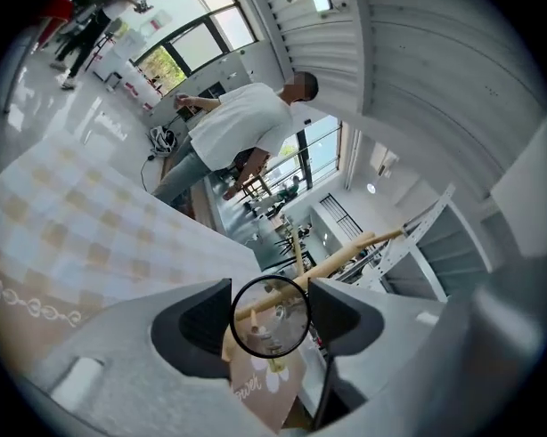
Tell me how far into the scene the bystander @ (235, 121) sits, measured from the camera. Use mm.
Around 676 mm
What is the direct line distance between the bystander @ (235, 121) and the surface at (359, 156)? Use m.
Around 6.201 m
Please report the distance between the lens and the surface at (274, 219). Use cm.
Around 594.4 cm
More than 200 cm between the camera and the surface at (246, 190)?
Yep
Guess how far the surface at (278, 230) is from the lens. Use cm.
Around 591.9 cm
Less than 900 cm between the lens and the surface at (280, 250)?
Yep
